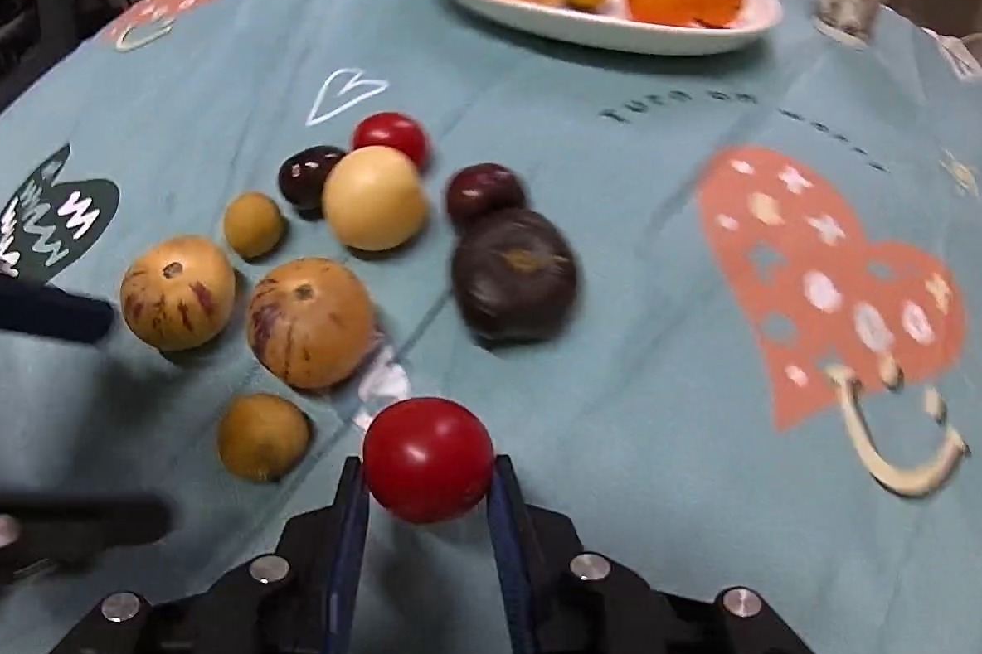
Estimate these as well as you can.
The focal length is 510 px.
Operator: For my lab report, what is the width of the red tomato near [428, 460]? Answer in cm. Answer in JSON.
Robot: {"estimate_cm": 3.0}
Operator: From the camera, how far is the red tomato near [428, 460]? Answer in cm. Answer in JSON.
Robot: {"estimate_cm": 10.5}
